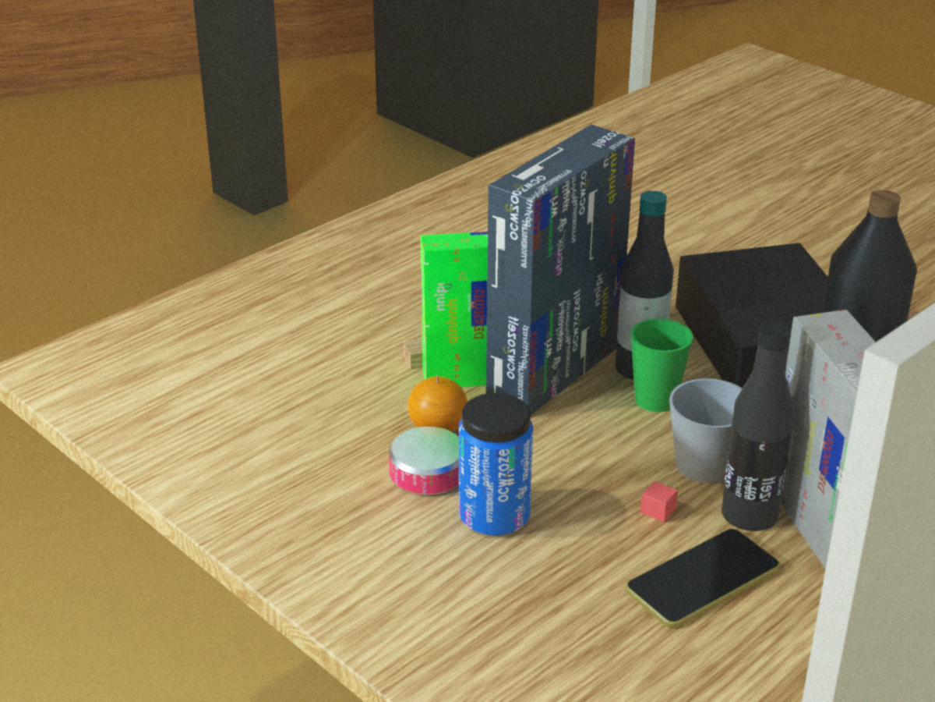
What's the distance between the box seen at <556, 264> and the phone seen at <702, 577> in metres? Leave out the unit. 0.39
how far away is the box seen at <556, 264> from the camera in this shot
Report lengths in metres. Leave out the unit. 1.64
What's the depth to the block seen at <658, 501> in metres? Leave out the unit. 1.55
If I drew a straight line from the cup seen at <658, 361> to the block seen at <658, 501>, how long would it be in metres? Leave out the unit. 0.19
Estimate depth: the cup seen at <658, 361>. Report lengths in metres. Leave out the unit. 1.67
